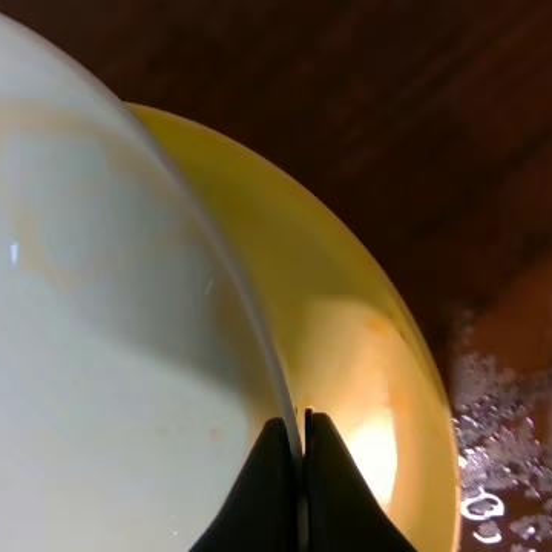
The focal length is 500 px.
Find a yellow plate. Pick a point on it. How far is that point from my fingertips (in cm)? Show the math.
Where the fingertips would meet: at (284, 456), depth ~ 9.5 cm
Yellow plate: at (362, 376), depth ~ 12.5 cm
Ahead = object depth - fingertip depth = 12.5 - 9.5 = 3.0 cm
Right of the fingertips ~ 2.0 cm
Down from the fingertips ~ -0.9 cm
Total distance = sqrt(ahead**2 + right**2 + down**2) = sqrt(3.0**2 + 2.0**2 + (-0.9)**2) = 3.7 cm
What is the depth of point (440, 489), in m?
0.13
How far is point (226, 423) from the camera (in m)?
0.12
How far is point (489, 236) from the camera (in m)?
0.11
